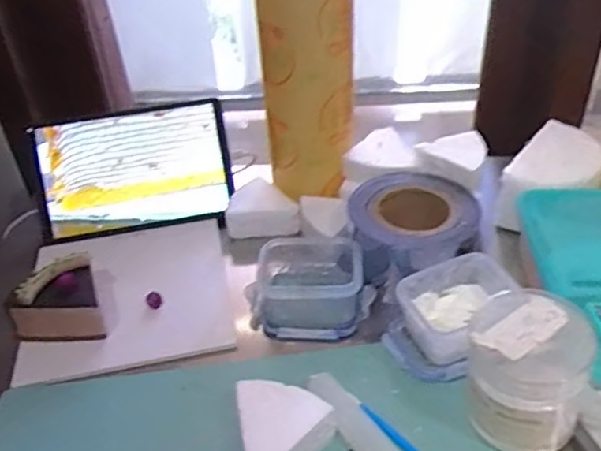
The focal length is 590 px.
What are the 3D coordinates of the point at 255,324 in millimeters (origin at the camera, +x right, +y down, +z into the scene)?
(-47, 104, 623)

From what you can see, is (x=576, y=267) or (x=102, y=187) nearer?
(x=576, y=267)

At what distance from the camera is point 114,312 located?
0.611m

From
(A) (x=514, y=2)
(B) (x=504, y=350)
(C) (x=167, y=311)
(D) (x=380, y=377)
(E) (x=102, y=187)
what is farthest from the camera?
(A) (x=514, y=2)

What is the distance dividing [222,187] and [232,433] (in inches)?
12.96

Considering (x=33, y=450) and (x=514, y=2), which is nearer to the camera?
(x=33, y=450)

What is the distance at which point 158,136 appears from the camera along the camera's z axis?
726 mm

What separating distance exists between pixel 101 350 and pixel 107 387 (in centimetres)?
4.4

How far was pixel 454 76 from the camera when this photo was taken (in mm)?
2335

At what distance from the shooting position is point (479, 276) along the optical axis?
0.588m

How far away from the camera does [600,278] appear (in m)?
0.548

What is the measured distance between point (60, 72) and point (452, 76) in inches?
64.00

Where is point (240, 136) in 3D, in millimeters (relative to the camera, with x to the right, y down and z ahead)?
(-231, -340, 2278)

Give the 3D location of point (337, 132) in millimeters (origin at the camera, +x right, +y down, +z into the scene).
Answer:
(42, -105, 676)

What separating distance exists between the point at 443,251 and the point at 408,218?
60mm

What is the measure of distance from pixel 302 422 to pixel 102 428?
0.620 ft

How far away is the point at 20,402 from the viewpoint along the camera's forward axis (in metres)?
0.550

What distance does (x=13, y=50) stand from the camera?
1.069 m

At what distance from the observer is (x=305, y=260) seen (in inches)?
24.91

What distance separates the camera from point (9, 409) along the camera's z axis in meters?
0.543

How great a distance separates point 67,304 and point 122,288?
0.082 metres

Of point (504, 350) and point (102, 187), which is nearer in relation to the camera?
point (504, 350)

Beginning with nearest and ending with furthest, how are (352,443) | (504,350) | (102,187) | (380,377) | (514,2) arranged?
(504,350) → (352,443) → (380,377) → (102,187) → (514,2)
